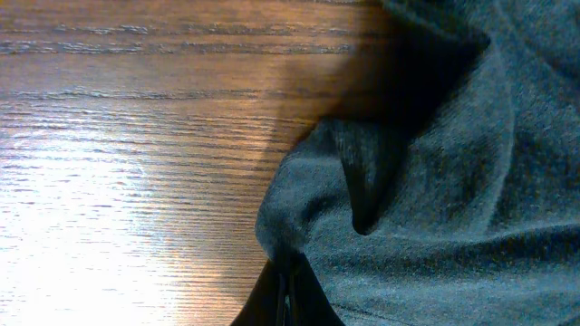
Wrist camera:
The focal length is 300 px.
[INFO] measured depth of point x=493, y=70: 6.8 cm
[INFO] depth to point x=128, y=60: 6.6 cm
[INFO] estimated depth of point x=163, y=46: 6.5 cm
